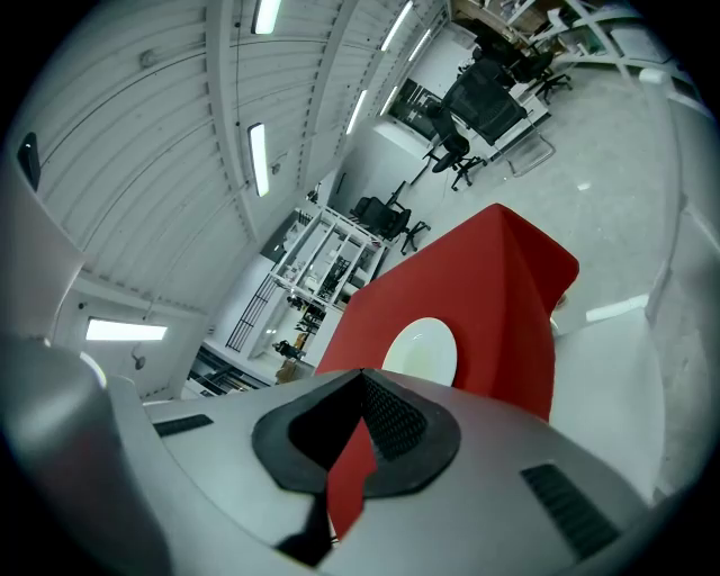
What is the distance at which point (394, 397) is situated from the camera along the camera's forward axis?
0.074m

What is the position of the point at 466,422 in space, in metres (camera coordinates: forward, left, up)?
(0.052, -0.040, -0.054)

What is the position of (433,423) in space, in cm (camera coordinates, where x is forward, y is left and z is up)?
(5.2, -2.5, -5.1)

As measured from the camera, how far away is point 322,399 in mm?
70

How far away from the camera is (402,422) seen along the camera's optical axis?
67mm

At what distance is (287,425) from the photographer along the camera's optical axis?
5.0cm

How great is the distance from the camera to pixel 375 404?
0.296 ft

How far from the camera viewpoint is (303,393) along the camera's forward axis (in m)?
0.075

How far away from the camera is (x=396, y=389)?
0.257 ft

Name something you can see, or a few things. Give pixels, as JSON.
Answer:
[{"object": "plate", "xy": [422, 348]}]

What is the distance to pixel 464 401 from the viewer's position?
69 mm
